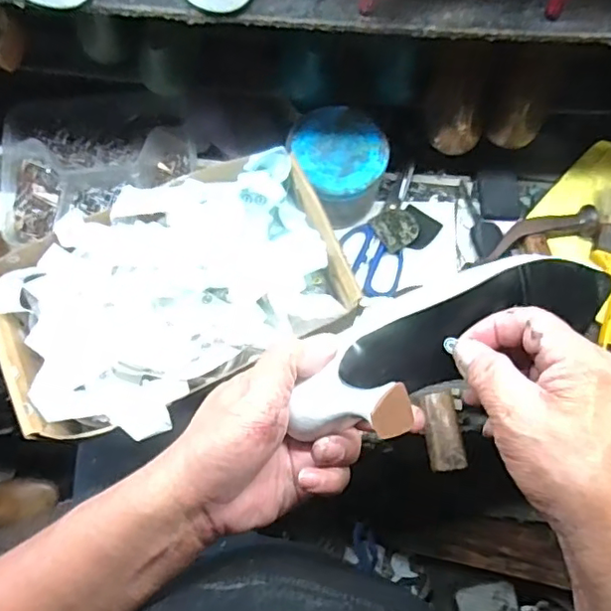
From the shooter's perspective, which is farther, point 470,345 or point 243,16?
point 243,16

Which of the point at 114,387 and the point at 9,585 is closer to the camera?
the point at 9,585

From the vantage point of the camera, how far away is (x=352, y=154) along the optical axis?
0.612m

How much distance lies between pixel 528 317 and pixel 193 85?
569mm

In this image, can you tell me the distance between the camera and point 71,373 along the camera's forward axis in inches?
20.79

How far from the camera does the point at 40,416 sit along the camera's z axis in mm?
512

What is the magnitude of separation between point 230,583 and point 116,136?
21.49 inches

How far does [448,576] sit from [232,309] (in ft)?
2.830

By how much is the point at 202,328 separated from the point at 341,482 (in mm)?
243

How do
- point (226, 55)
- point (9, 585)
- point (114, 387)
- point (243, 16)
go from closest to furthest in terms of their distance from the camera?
point (9, 585) < point (243, 16) < point (114, 387) < point (226, 55)

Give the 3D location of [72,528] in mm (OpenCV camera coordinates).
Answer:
(-125, 120, 310)

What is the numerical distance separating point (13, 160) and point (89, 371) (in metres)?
0.291

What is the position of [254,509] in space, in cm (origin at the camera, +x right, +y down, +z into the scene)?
(-2.9, 11.6, 33.1)

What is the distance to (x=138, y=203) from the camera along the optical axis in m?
0.554

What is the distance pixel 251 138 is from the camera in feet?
2.416

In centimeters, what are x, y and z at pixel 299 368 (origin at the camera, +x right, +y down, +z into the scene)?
(-0.3, 3.5, 32.7)

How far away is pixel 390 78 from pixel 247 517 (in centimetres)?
47.2

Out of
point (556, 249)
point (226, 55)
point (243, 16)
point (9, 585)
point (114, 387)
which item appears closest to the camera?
point (9, 585)

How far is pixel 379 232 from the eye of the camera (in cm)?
65.8

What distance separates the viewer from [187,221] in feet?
1.810

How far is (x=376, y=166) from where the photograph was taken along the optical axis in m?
0.606

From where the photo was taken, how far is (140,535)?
306 millimetres

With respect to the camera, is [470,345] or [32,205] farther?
[32,205]
